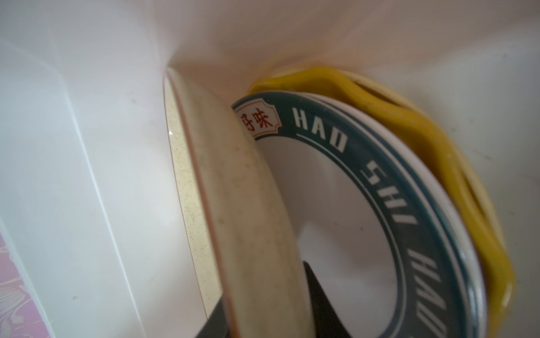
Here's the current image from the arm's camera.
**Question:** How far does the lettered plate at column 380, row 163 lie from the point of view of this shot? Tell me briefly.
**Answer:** 0.067 metres, roughly.

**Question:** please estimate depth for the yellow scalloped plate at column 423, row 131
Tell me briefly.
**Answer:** Roughly 0.070 metres.

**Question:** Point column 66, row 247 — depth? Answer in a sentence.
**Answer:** The camera is 0.138 metres from point column 66, row 247.

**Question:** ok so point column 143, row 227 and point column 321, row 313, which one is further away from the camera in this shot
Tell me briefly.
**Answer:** Probably point column 143, row 227.

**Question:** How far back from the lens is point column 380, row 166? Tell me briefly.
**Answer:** Maybe 0.067 metres.

